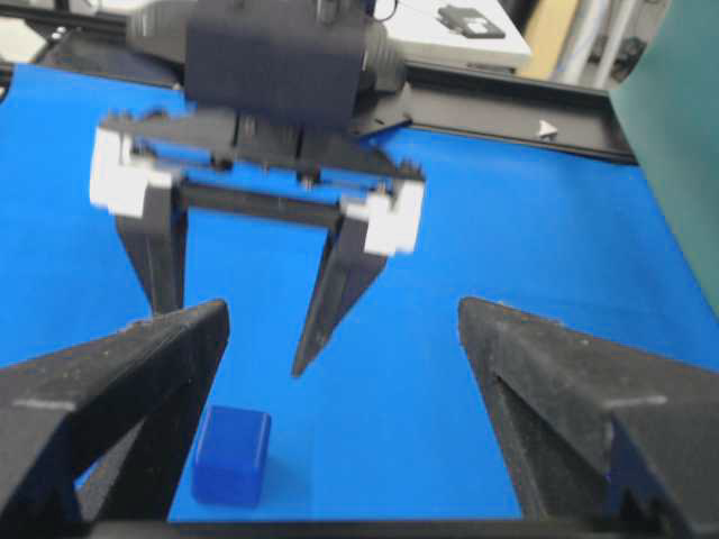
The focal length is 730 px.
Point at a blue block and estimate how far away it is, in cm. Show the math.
Pixel: (230, 455)
Endpoints: (224, 503), (237, 409)
Size in pixels = √((237 - 224)² + (503 - 409)²) = 95 px
True size ≈ 5.2 cm
Distance from the camera = focal length × true size / size in pixels = 730 × 5.2 / 95 = 40.0 cm
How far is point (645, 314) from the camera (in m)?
0.61
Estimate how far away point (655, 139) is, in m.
0.79
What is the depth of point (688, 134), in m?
0.73
